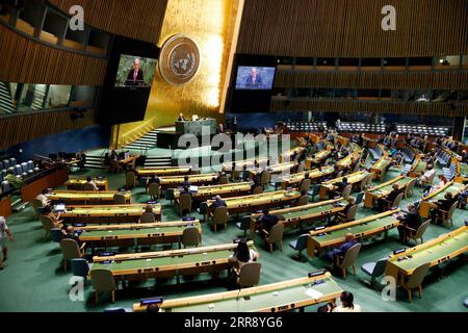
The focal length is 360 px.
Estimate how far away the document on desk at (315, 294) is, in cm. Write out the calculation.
Edges: (305, 290), (321, 296)
Actual size ≈ 27.3 cm
Size in pixels = √((321 − 305)² + (296 − 290)²) = 17 px
Depth = focal length × actual size / size in pixels = 360 × 27.3 / 17 = 578.1 cm
